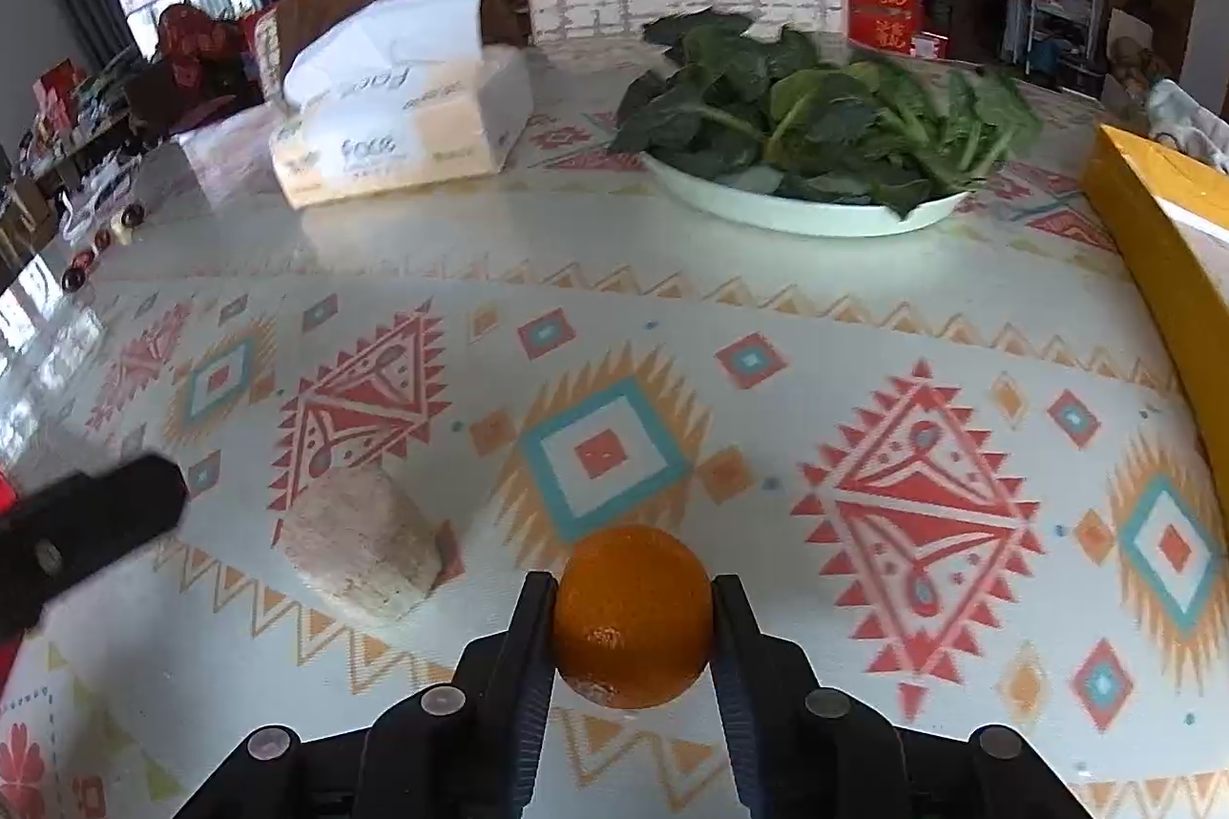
- Farther one, the beige rough block at x=364, y=542 or the tissue box at x=397, y=126?
= tissue box
- Find the true width of the orange at x=633, y=615. Give it in centimetres. Just the number.
= 2.9
- From the camera, how far is the orange at x=633, y=615? Give it in centimetres. Just the number.
= 9.8
